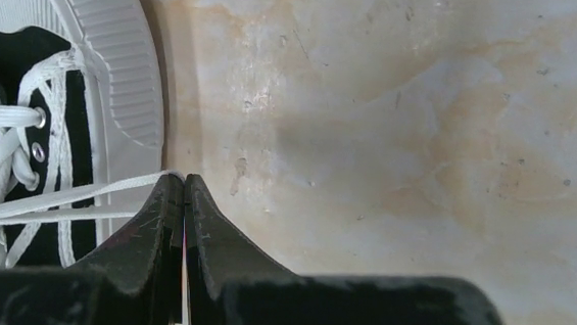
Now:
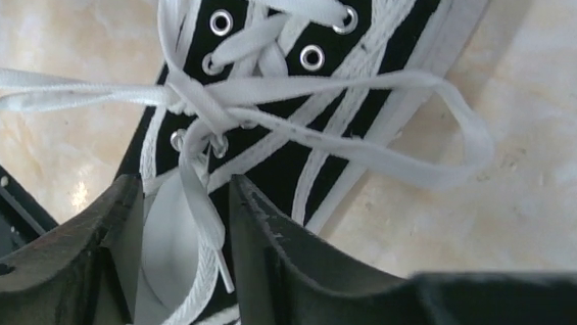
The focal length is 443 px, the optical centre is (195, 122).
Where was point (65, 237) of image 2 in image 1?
on the gripper
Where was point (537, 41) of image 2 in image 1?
[209, 69]
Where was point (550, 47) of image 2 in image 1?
[217, 71]
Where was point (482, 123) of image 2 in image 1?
[212, 146]
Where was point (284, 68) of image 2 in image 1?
[28, 166]
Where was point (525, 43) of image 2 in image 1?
[203, 74]
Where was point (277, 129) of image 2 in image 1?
[29, 216]
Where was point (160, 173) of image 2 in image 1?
out of view
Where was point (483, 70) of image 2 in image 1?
[192, 104]
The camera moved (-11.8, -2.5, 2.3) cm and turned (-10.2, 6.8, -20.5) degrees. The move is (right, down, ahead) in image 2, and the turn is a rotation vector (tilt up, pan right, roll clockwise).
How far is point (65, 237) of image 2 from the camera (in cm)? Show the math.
Match in image 1: it moves with the camera, so can't triangulate
Estimated depth ≈ 9.0 cm
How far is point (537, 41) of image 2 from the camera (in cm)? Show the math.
Match in image 1: (209, 69)
Lens distortion: too large to triangulate
Estimated depth ≈ 14.7 cm
